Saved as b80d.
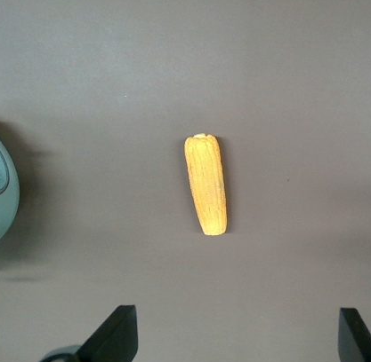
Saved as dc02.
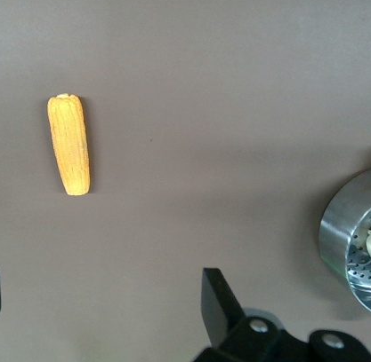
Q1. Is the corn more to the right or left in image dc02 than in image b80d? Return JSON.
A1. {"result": "left"}

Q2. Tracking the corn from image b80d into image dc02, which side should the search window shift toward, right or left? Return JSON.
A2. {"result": "left"}

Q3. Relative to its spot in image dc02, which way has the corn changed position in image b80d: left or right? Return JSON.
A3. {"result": "right"}

